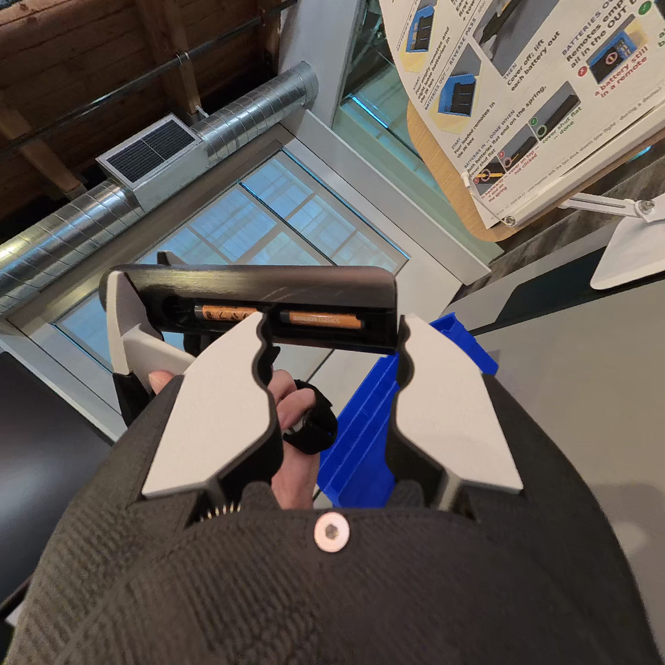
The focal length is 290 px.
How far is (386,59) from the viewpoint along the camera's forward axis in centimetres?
384.7

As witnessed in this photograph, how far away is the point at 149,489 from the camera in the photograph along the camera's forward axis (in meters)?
0.062

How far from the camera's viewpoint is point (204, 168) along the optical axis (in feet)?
8.330

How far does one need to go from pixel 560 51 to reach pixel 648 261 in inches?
9.04

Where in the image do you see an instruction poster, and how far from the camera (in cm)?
[535, 74], 26.8 cm

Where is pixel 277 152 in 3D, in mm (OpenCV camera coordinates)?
(-660, -2161, 3502)

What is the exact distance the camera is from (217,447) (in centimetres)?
7.0

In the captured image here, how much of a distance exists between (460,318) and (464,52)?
479 millimetres

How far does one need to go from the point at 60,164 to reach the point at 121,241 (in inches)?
29.60

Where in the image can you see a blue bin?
(365, 432)

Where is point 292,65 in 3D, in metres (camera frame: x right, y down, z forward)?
(-0.413, -2.756, 2.989)

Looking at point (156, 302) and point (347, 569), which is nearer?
point (347, 569)

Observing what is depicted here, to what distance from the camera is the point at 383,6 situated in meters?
0.412

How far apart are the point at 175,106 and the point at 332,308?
11.741 ft

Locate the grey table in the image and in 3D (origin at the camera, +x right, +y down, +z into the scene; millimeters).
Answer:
[591,395], at (237, 57, 263)

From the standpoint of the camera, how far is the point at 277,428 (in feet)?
0.257

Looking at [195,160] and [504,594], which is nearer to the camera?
[504,594]

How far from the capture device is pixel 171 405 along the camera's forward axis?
0.081 metres

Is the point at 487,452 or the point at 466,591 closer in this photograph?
the point at 466,591

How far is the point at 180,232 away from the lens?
303.5cm
